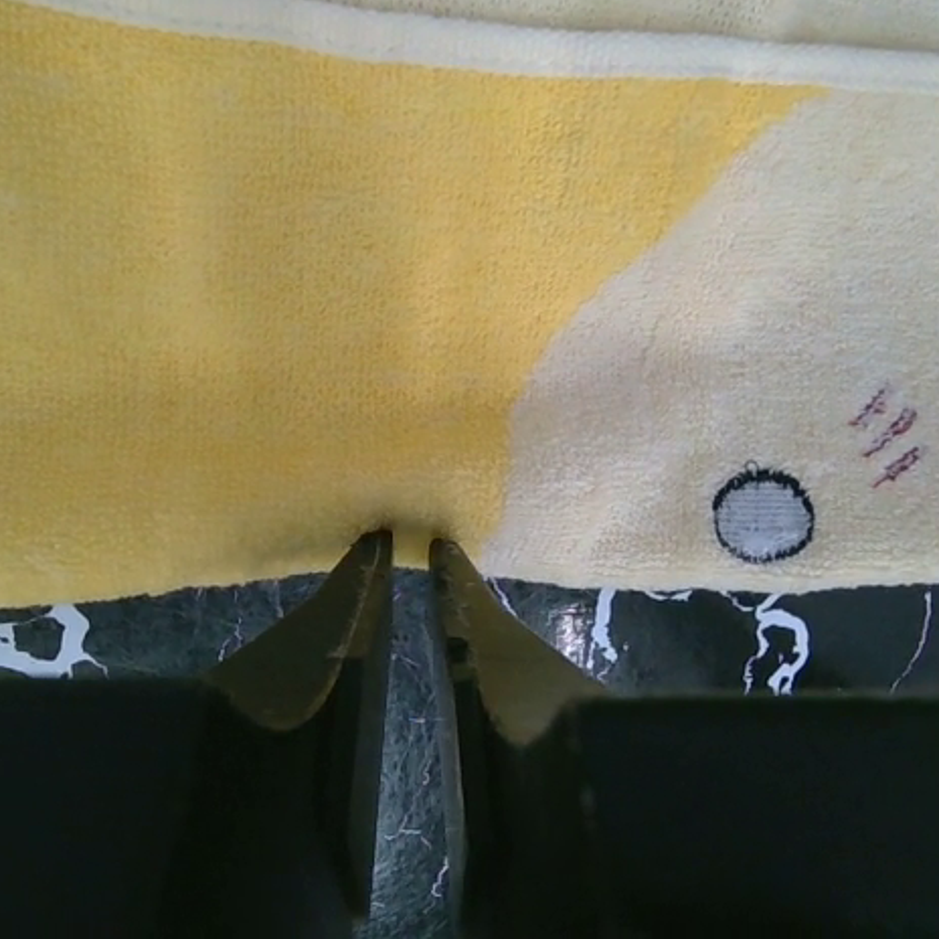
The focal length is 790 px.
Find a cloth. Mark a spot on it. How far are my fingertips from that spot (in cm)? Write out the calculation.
Where the fingertips would meet: at (409, 563), depth ≈ 14.9 cm
Cloth: at (177, 282), depth ≈ 12.8 cm
Ahead = object depth - fingertip depth = 12.8 - 14.9 = -2.1 cm
Right of the fingertips ≈ -3.8 cm
Down from the fingertips ≈ -4.8 cm
Distance = √(ahead² + right² + down²) = √((-2.1)² + (-3.8)² + (-4.8)²) = 6.5 cm
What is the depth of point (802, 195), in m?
0.14
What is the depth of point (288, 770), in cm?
5.8
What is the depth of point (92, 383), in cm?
13.1
